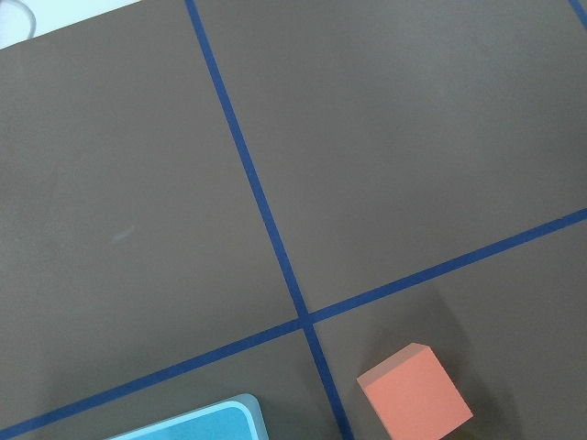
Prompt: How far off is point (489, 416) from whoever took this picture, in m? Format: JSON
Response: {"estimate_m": 0.390}

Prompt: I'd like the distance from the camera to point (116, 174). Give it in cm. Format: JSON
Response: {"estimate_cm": 45.1}

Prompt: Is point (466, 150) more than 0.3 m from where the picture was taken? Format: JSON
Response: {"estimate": true}

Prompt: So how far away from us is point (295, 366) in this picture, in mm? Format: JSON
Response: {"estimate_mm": 404}

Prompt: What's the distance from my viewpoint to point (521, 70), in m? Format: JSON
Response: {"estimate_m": 0.463}

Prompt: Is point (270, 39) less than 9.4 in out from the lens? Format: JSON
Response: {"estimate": false}

